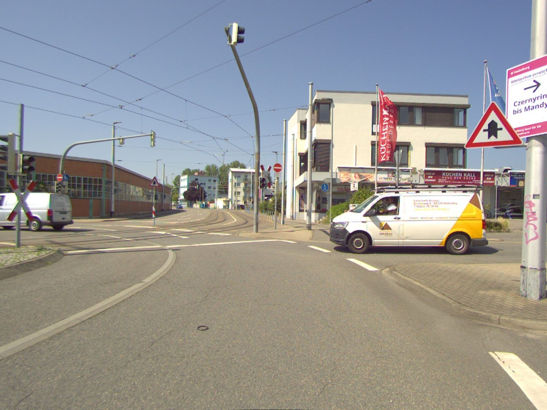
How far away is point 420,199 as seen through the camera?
10.6 metres

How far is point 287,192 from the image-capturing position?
4137 cm

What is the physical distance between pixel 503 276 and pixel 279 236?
9.17m

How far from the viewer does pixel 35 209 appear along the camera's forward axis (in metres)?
17.2

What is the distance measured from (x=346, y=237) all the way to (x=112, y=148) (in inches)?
1283

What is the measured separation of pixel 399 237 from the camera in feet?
34.7

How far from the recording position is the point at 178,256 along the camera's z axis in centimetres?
886

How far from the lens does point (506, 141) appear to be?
5.64 m

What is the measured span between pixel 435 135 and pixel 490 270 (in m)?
26.4

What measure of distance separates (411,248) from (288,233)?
19.9 feet

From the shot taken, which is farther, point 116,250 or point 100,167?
point 100,167

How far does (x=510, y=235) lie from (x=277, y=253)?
10.5m

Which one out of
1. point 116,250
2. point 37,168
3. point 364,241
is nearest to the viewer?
point 116,250

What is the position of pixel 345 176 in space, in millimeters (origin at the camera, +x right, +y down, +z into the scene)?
(5930, -2274, 27788)

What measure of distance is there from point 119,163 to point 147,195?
1756 centimetres

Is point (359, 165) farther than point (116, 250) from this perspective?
Yes

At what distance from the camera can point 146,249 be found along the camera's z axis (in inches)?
387

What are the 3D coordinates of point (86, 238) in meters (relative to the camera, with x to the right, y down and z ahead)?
(-7.63, 1.33, 13.74)

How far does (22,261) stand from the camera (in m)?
6.67

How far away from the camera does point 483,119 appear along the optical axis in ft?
19.0

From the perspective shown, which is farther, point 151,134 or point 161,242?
point 151,134

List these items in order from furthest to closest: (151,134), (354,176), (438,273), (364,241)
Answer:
1. (354,176)
2. (151,134)
3. (364,241)
4. (438,273)

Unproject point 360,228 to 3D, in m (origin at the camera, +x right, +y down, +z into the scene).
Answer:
(2.86, 0.74, 11.05)
